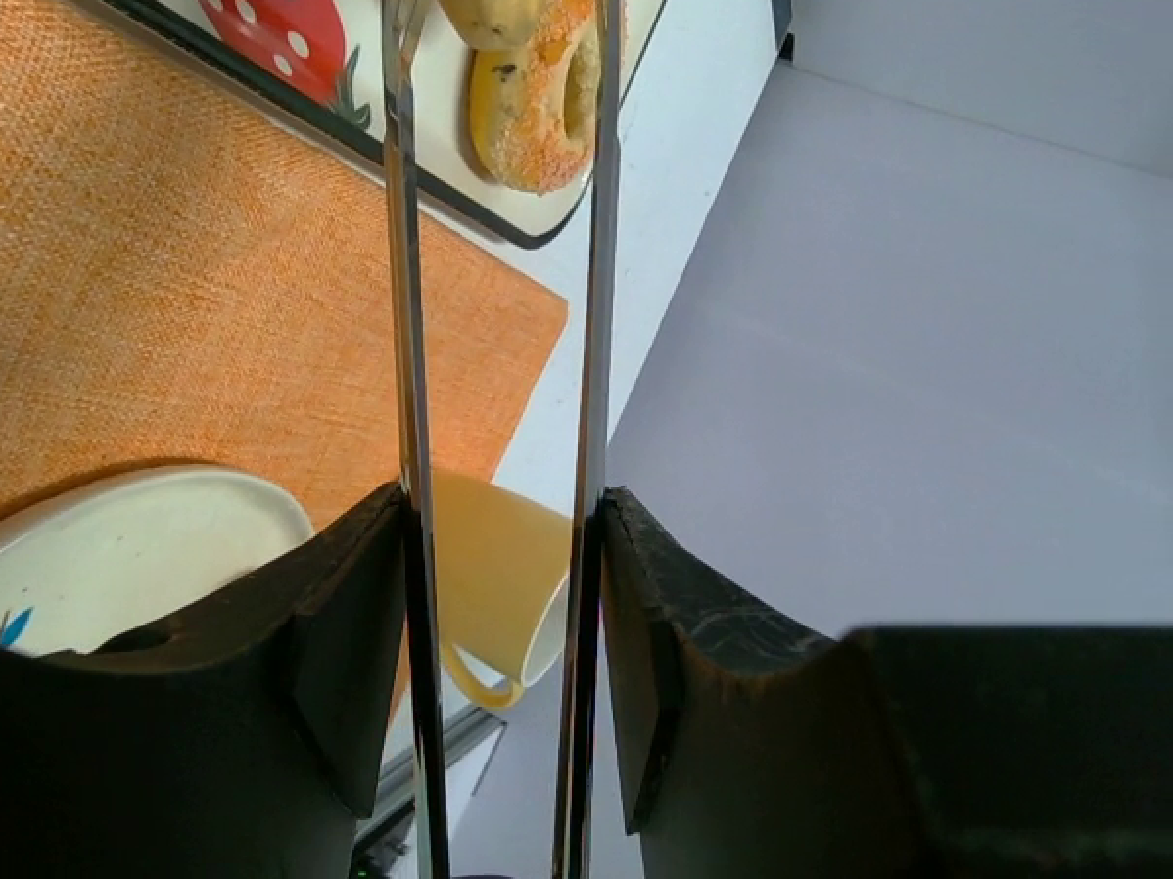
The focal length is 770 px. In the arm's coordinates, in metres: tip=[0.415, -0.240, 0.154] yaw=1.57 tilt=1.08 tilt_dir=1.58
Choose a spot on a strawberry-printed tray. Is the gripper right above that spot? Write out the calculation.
Strawberry-printed tray: pixel (279, 12)
Where the gripper would land: (75, 305)
Offset right in the picture ≈ 0.092 m
Offset up in the picture ≈ 0.035 m
Picture right, in the arm's axes = (cos(yaw), sin(yaw)) = (cos(1.57), sin(1.57)) = (0.001, 1.000)
Picture up, in the arm's axes = (-sin(yaw), cos(yaw)) = (-1.000, 0.001)
Move = offset right × picture right + offset up × picture up = 0.092 × (0.001, 1.000) + 0.035 × (-1.000, 0.001) = (-0.035, 0.092) m
Target = tip + move = (0.415, -0.240) + (-0.035, 0.092) = (0.380, -0.148) m
Length of the move = √((-0.035)² + 0.092²) = 0.098 m
Lined up (within 0.02 m)? 0.098 ≥ 0.02, so no
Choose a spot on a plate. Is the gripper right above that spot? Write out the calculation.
Plate: pixel (112, 555)
Where the gripper would land: (75, 305)
Offset right in the picture ≈ -0.030 m, ignoring height (the point only appears right of the landing spot because of the viewpoint)
Offset up in the picture ≈ -0.076 m
Picture right, in the arm's axes = (cos(yaw), sin(yaw)) = (cos(1.57), sin(1.57)) = (0.001, 1.000)
Picture up, in the arm's axes = (-sin(yaw), cos(yaw)) = (-1.000, 0.001)
Move = offset right × picture right + offset up × picture up = -0.030 × (0.001, 1.000) + (-0.076) × (-1.000, 0.001) = (0.076, -0.030) m
Target = tip + move = (0.415, -0.240) + (0.076, -0.030) = (0.491, -0.270) m
Length of the move = √(0.076² + (-0.030)²) = 0.082 m
Lined up (within 0.02 m)? 0.082 ≥ 0.02, so no
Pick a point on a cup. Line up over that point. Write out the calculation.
Cup: pixel (500, 547)
Where the gripper would land: (75, 305)
Offset right in the picture ≈ 0.080 m
Offset up in the picture ≈ -0.182 m
Picture right, in the arm's axes = (cos(yaw), sin(yaw)) = (cos(1.57), sin(1.57)) = (0.001, 1.000)
Picture up, in the arm's axes = (-sin(yaw), cos(yaw)) = (-1.000, 0.001)
Move = offset right × picture right + offset up × picture up = 0.080 × (0.001, 1.000) + (-0.182) × (-1.000, 0.001) = (0.182, 0.080) m
Target = tip + move = (0.415, -0.240) + (0.182, 0.080) = (0.597, -0.160) m
Length of the move = √(0.182² + 0.080²) = 0.199 m
Lined up already (within 0.02 m)? 0.199 ≥ 0.02, so no
